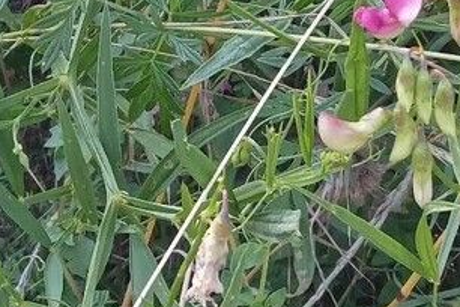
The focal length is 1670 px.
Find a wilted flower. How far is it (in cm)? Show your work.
Position in the image: (211, 259)
Edge pixels: (199, 303), (226, 191)
Size in pixels = sqrt((226 - 199)**2 + (303 - 191)**2) = 115 px
True size ~ 3.9 cm
Distance from the camera = focal length * true size / size in pixels = 1670 * 3.9 / 115 = 56.6 cm
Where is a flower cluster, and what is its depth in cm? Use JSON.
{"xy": [433, 86], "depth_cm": 56.6}
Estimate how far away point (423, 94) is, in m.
0.55
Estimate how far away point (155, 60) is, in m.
0.68
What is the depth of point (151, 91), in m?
0.68
